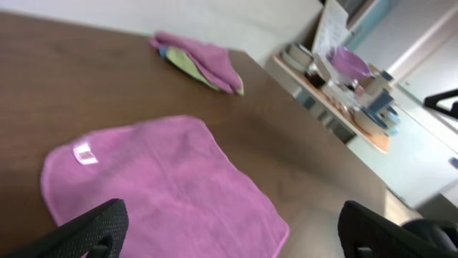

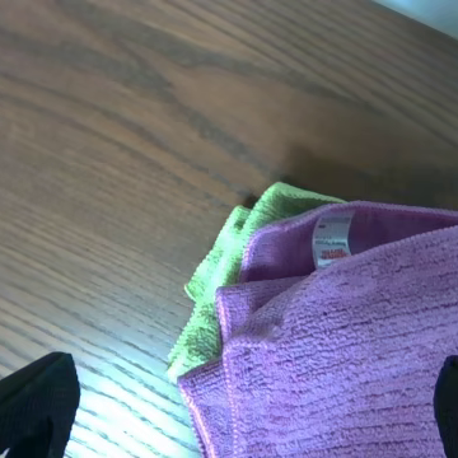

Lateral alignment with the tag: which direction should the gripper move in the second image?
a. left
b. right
b
